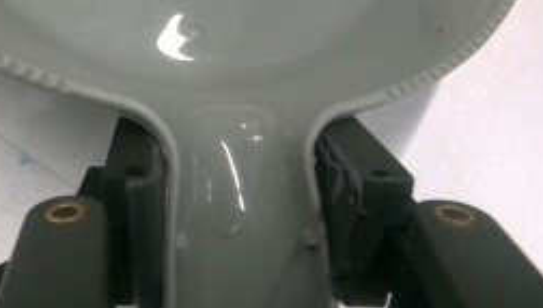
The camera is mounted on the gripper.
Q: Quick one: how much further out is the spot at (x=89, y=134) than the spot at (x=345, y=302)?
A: ~26mm
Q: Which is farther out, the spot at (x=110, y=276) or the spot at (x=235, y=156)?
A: The spot at (x=235, y=156)
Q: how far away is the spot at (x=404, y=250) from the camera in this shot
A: ~79mm
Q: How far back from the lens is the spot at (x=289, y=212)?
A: ~89mm
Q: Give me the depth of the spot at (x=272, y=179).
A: ~92mm
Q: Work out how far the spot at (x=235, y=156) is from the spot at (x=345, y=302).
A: ~34mm
